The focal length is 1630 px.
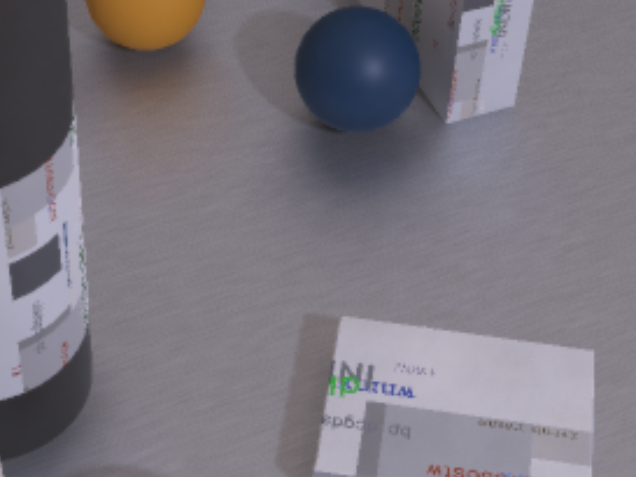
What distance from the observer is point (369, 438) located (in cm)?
66.8

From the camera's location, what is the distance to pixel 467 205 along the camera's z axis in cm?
79.2

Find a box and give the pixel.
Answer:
[457,426]

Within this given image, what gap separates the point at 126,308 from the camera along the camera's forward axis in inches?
29.04

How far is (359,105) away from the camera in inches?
30.89

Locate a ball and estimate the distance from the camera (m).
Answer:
(357, 68), 0.778 m

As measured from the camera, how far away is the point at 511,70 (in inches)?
32.37
